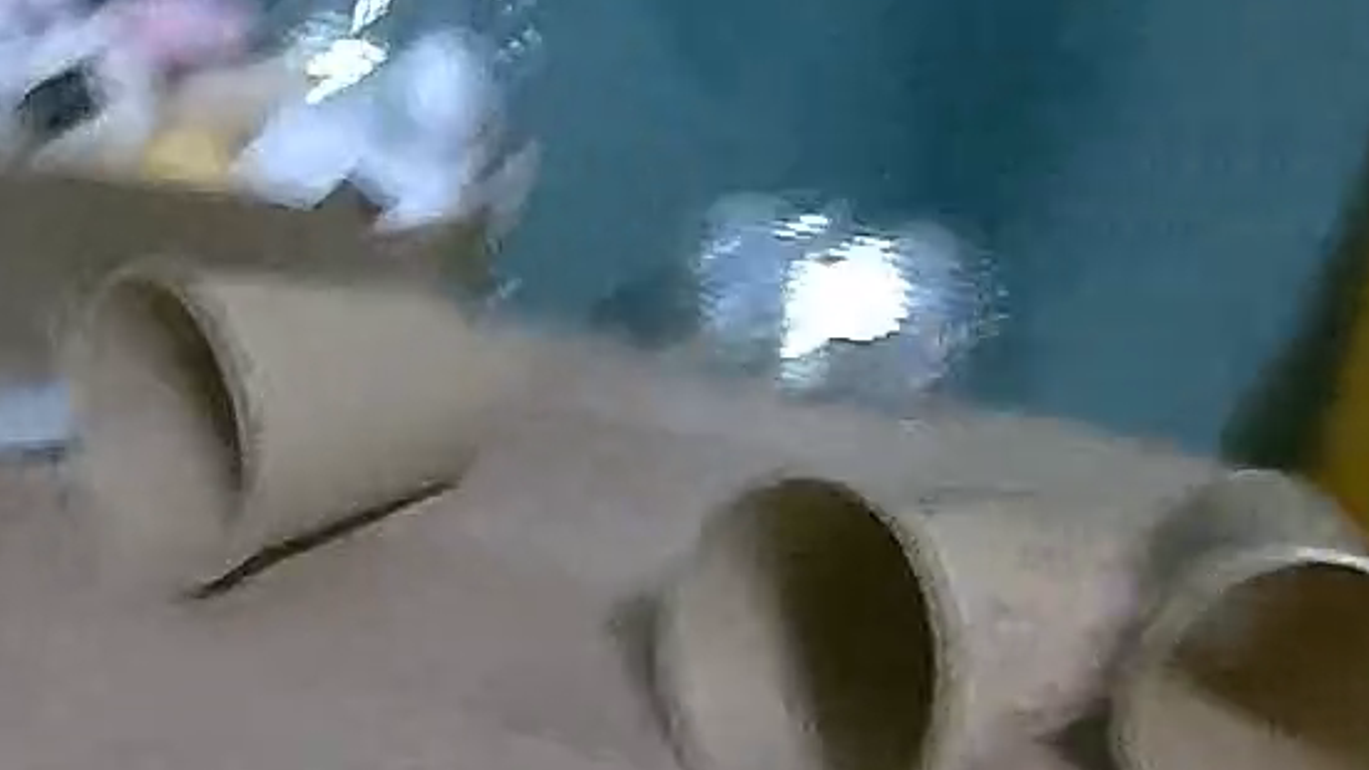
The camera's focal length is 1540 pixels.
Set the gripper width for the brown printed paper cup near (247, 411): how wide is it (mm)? 62 millimeters.
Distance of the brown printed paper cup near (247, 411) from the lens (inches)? 12.3 inches.
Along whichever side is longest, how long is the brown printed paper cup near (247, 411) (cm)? 10.0 centimeters.
